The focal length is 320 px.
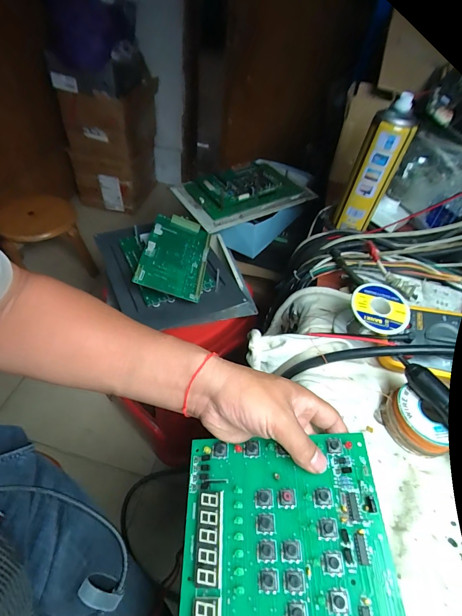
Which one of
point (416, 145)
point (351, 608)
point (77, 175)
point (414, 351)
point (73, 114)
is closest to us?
point (351, 608)

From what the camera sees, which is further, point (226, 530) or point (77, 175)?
point (77, 175)

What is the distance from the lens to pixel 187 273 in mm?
608

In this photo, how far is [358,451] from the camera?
28.8 centimetres

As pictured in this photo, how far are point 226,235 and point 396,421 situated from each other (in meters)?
0.53

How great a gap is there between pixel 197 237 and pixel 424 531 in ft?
1.90

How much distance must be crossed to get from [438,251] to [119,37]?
1143 millimetres

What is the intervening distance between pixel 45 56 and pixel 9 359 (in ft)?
4.27

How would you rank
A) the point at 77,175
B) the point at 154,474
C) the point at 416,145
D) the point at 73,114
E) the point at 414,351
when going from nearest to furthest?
the point at 414,351 → the point at 416,145 → the point at 154,474 → the point at 73,114 → the point at 77,175

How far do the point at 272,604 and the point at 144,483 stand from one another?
0.72m

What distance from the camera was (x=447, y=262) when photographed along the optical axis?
491mm

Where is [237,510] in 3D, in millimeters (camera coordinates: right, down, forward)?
(6, 172, 276)

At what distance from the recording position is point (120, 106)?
47.11 inches

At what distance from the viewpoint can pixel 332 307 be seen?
444 mm

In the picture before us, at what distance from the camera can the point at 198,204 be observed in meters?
0.77

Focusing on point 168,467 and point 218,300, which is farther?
point 168,467

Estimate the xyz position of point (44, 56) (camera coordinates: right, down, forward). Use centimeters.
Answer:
(-63.8, -86.1, 111.2)

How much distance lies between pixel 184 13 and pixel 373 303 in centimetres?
137.5

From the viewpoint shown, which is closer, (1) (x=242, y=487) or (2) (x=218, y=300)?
(1) (x=242, y=487)

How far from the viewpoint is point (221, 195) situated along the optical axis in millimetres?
763

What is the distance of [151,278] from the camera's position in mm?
566

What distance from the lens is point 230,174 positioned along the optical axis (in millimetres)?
825

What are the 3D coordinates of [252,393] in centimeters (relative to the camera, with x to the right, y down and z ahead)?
(1.8, 7.1, 26.9)
